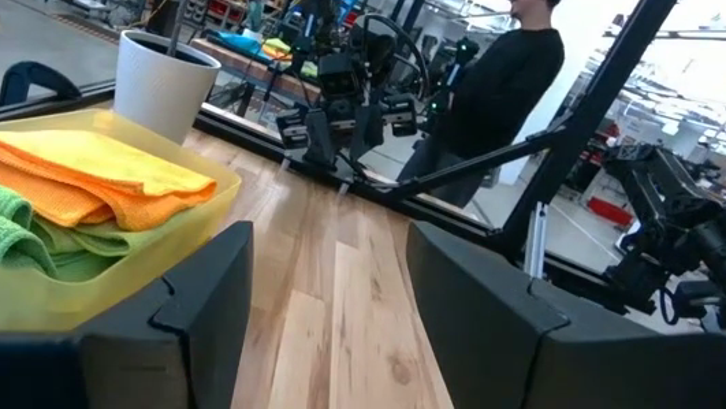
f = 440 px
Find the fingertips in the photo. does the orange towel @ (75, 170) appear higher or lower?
Higher
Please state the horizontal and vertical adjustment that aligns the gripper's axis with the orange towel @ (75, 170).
15.5 cm left; 4.5 cm down
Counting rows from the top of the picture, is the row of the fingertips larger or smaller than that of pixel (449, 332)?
Smaller
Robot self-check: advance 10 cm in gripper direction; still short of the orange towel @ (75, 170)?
Yes
